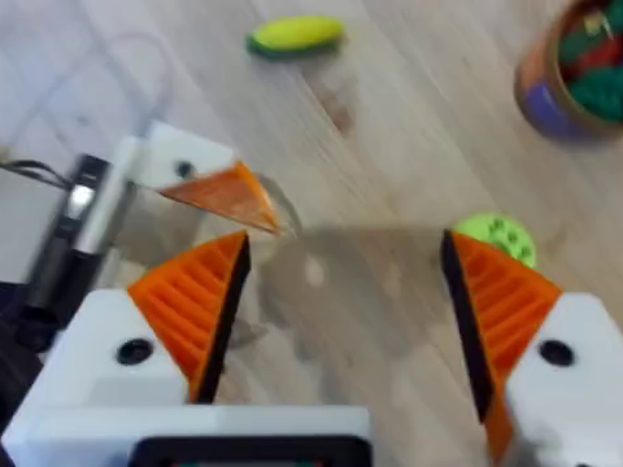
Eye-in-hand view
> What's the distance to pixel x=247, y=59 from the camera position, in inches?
Depth: 18.4 in.
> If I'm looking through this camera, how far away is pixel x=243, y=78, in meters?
Around 0.468 m.
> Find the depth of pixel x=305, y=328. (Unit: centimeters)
It's roughly 46.8 cm from the lens.
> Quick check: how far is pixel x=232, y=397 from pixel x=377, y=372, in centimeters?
I get 14.2 cm.
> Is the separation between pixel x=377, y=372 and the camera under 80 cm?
Yes
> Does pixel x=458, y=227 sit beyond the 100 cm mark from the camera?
No
